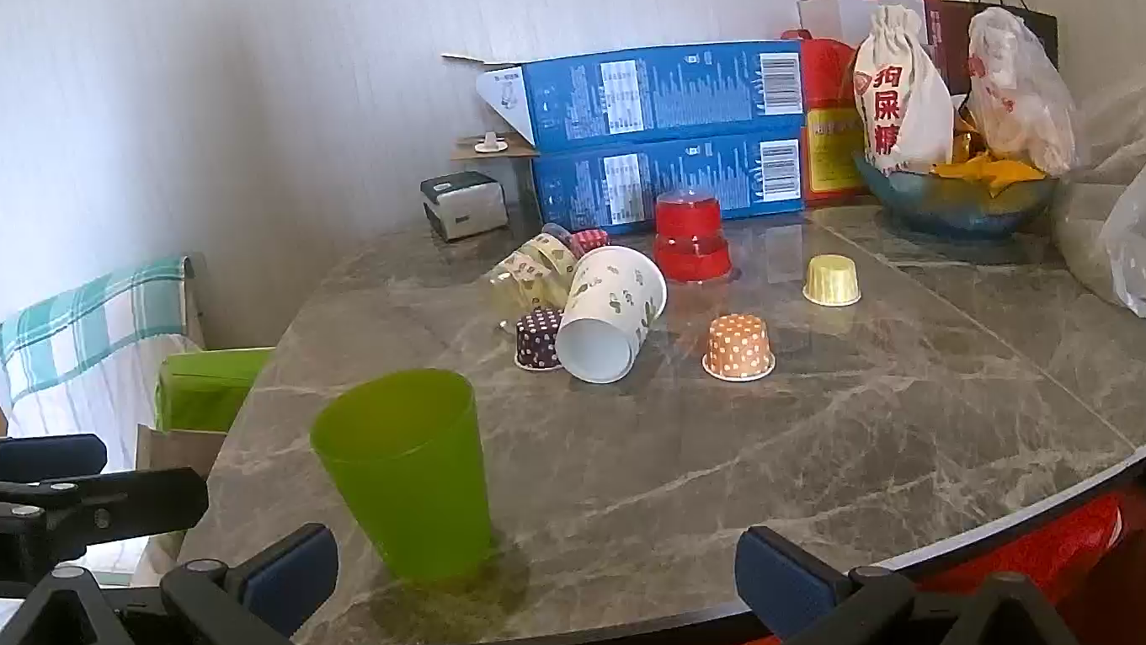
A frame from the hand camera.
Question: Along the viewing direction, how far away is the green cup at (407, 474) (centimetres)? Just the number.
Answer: 24.8

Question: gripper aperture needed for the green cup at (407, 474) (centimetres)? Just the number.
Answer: 6.5

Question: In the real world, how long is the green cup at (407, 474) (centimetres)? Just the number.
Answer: 10.1

